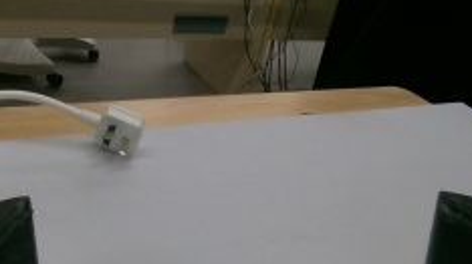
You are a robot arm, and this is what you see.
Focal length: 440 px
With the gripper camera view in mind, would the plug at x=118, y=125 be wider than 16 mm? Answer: Yes
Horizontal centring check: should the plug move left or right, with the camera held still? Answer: Right
